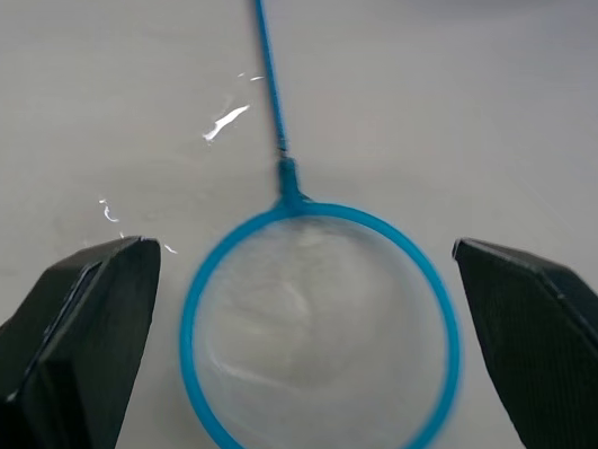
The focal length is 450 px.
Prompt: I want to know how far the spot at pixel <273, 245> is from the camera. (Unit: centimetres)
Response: 11.8

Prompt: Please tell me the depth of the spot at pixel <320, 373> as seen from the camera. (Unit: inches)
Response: 4.4

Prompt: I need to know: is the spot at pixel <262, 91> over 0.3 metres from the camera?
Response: nope

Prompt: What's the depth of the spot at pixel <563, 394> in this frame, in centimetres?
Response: 6.6

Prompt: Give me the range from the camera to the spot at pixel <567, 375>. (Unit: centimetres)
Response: 6.5

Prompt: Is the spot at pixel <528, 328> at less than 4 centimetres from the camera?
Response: nope

